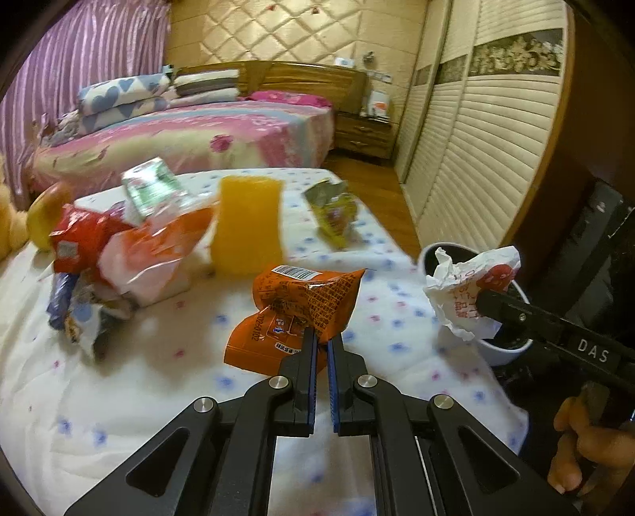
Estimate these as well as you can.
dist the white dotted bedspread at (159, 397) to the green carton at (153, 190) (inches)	6.4
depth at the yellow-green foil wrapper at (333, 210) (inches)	9.1
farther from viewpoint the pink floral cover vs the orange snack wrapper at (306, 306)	pink floral cover
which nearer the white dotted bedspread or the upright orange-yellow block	white dotted bedspread
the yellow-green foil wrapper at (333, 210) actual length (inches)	2.6
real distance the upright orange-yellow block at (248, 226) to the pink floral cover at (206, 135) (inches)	23.3
